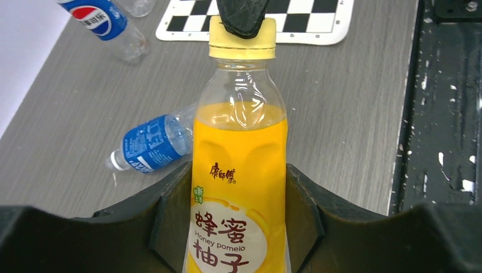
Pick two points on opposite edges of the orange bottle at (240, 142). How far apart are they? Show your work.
Physical size ≈ 4.6 cm
Edges: (193, 142), (286, 142)
Size in the image = 286 - 193 = 93 px
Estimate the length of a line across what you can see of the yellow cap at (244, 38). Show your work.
Physical size ≈ 2.9 cm
Edges: (209, 36), (275, 40)
Size in the image = √((275 - 209)² + (40 - 36)²) = 66 px
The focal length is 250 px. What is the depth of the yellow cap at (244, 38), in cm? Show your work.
Distance = focal length × physical size / size in the image = 250 × 2.9 / 66 = 11.0 cm
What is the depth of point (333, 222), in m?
0.062
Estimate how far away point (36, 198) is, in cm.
42.0
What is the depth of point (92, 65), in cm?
49.4
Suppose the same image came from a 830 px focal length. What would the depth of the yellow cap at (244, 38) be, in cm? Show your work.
Distance = focal length × physical size / size in the image = 830 × 2.9 / 66 = 36.5 cm
